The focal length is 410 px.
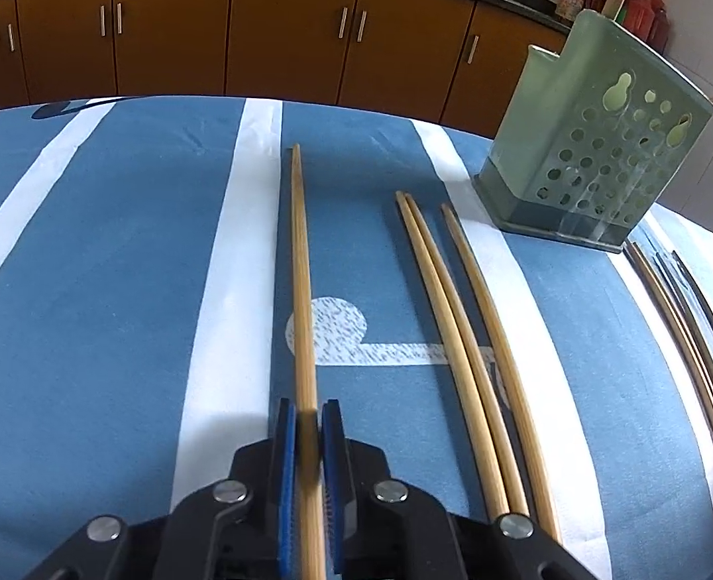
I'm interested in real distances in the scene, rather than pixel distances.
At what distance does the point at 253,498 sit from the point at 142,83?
1.470 meters

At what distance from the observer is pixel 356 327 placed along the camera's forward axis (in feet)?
0.542

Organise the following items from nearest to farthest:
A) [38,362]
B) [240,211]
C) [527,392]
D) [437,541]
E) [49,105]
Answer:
[437,541] → [38,362] → [527,392] → [240,211] → [49,105]

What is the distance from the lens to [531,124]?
0.694 feet

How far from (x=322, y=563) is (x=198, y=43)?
1400 millimetres

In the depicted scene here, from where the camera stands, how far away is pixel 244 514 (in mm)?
71

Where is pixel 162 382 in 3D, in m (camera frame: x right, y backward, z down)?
(-0.067, -0.128, 0.032)

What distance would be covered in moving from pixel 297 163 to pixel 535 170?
0.468 feet

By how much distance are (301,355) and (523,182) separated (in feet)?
0.560

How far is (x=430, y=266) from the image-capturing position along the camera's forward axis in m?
0.195

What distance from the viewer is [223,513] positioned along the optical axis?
67mm

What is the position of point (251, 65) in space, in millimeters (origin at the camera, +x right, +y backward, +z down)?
(-325, -1171, -749)

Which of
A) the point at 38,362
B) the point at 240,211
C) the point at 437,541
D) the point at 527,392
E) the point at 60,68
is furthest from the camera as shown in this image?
the point at 60,68

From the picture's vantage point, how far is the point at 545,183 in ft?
0.732

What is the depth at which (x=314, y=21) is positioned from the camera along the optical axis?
108.7 cm

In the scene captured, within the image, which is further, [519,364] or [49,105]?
[49,105]

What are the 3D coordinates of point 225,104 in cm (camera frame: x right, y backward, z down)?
(-9.7, -28.1, -14.6)

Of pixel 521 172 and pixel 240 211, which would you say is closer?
pixel 240 211

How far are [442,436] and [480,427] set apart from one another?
1.5 cm

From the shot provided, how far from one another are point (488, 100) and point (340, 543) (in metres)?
1.587

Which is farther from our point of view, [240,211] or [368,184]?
[368,184]

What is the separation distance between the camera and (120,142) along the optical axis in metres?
0.224

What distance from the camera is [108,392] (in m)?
0.119
